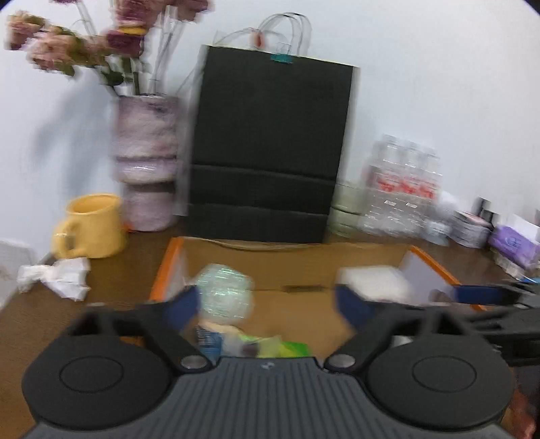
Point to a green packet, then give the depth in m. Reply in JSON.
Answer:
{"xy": [292, 348], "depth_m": 0.201}

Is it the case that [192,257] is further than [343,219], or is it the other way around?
[343,219]

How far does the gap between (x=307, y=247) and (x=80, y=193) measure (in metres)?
0.54

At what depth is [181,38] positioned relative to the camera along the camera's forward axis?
14.84 inches

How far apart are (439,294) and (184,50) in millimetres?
601

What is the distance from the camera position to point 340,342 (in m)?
0.25

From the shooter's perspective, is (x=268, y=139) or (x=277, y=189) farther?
(x=277, y=189)

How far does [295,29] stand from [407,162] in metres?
0.38

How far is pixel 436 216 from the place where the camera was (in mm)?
537

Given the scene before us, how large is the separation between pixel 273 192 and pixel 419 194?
1.155 feet

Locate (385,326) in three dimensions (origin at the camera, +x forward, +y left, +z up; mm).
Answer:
(76, -40, -34)

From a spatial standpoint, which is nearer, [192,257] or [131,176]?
[192,257]

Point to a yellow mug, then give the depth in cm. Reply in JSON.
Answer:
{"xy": [91, 226], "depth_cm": 30.0}

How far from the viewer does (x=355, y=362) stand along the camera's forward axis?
5.9 centimetres

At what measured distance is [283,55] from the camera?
1.104ft

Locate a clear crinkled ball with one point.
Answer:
(224, 292)

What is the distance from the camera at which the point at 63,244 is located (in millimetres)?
259

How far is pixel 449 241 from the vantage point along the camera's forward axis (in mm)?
571

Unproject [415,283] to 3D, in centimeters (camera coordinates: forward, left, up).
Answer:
(31.4, -21.1, -8.1)

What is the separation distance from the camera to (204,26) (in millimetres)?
373
